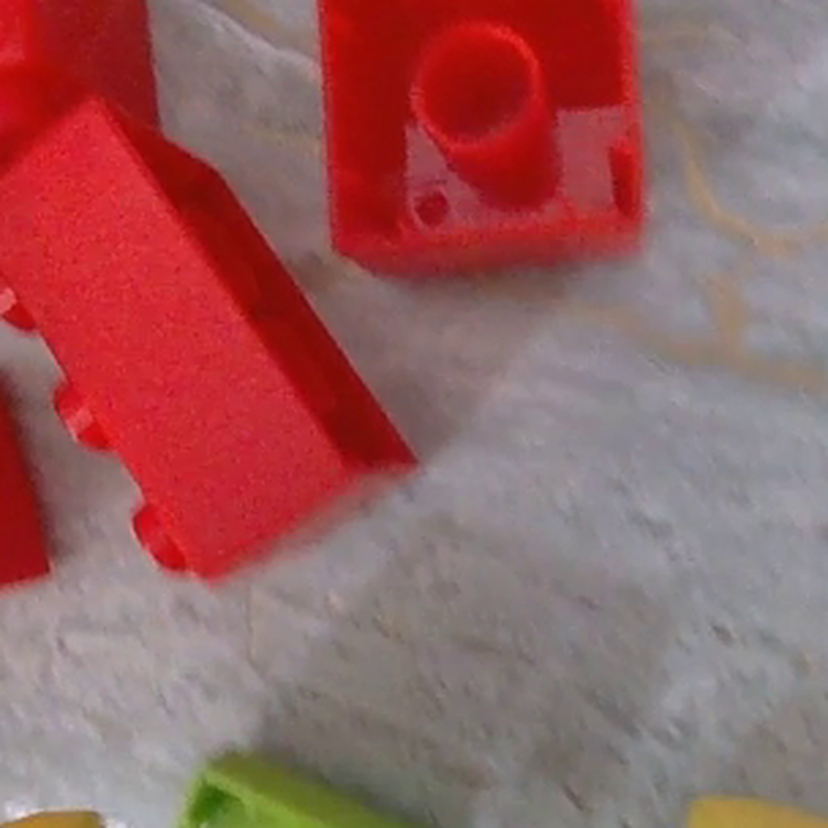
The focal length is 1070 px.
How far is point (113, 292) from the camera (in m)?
0.11
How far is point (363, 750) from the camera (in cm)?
13.4
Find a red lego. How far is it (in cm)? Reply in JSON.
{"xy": [208, 377], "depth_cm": 10.4}
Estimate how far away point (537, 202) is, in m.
0.12
